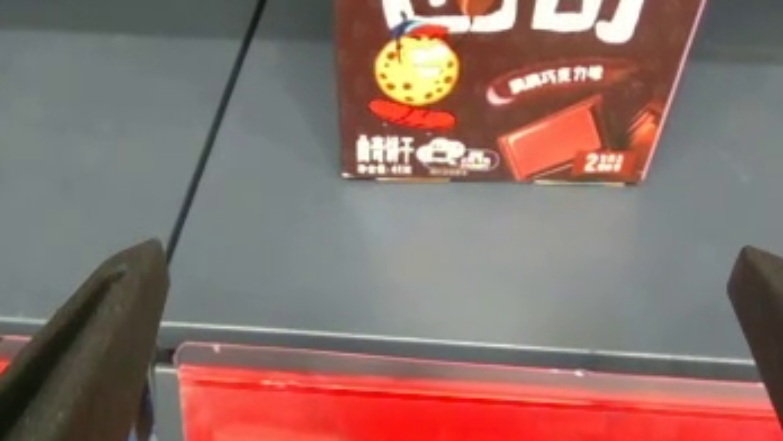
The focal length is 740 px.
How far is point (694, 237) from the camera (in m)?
0.21
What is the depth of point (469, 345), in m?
0.18
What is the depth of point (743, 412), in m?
0.17
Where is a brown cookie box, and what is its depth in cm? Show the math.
Location: (511, 50)
Endpoints: (336, 34), (691, 34)
Apparent span = 691 − 336 = 355 px
True span ≈ 8.7 cm
Depth = focal length × true span ÷ apparent span = 740 × 8.7 ÷ 355 = 18.1 cm
